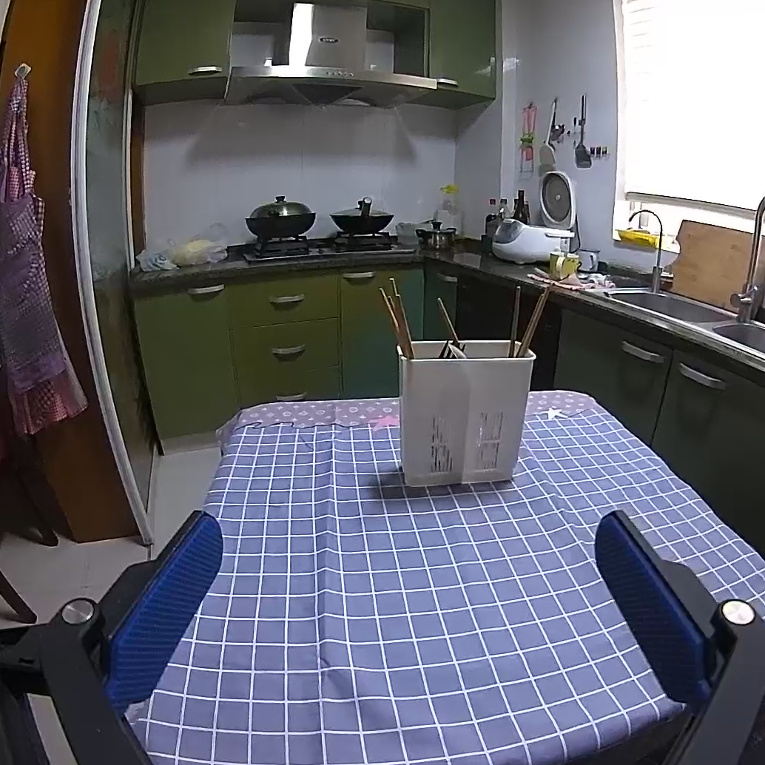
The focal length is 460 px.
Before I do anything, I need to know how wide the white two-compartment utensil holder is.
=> 13.8 cm
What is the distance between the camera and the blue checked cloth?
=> 31.4 cm
